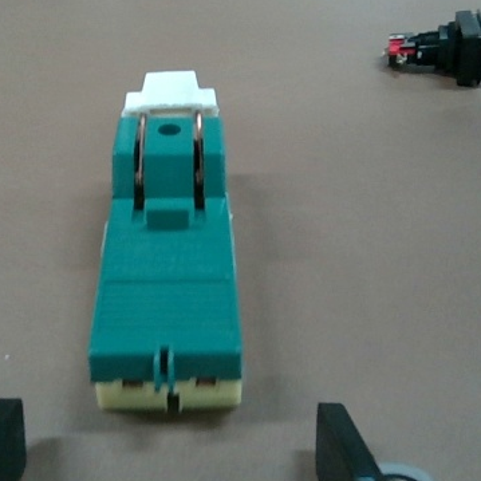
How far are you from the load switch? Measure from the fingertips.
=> 5.1 cm
